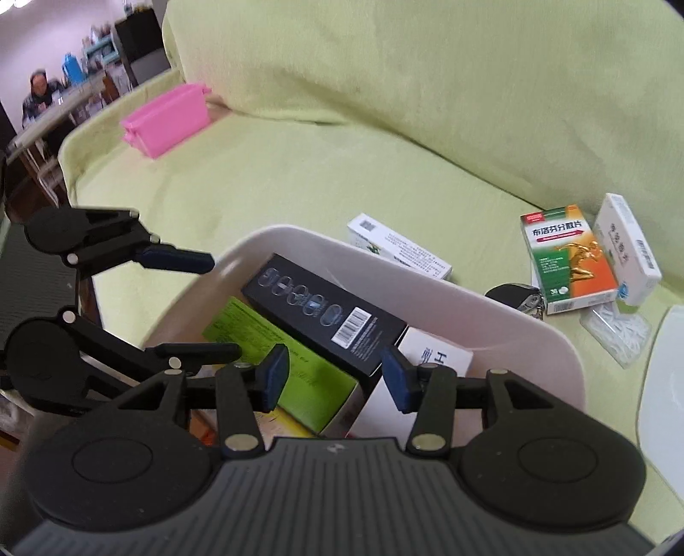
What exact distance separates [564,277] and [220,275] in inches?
12.92

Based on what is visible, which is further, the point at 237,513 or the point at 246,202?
the point at 246,202

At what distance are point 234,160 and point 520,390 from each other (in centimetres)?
63.7

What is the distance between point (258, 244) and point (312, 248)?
4.7 cm

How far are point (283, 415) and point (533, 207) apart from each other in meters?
0.414

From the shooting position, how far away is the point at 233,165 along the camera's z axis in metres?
0.579

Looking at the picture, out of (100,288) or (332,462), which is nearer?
(332,462)

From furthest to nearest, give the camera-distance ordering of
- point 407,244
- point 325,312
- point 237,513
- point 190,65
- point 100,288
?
point 190,65 > point 100,288 > point 407,244 > point 325,312 > point 237,513

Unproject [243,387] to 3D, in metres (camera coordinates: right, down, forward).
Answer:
(-0.027, 0.033, 0.086)

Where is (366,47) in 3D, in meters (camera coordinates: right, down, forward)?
(0.051, -0.366, 0.414)

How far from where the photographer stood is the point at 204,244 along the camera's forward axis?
1.487 ft

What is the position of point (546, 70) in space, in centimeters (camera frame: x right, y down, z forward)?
(23.5, -22.7, 23.7)

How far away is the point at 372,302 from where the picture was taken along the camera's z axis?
8.77 inches

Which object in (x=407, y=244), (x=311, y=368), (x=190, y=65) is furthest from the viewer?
(x=190, y=65)

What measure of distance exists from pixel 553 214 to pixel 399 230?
0.207m

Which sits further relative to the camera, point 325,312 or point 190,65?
point 190,65

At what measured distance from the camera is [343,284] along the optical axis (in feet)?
0.763

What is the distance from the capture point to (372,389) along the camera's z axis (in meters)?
0.181

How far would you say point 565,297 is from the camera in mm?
250

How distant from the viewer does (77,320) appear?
0.117 meters

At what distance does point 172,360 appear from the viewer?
0.143 metres

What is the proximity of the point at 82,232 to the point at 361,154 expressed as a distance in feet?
1.533

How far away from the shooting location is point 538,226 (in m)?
0.324
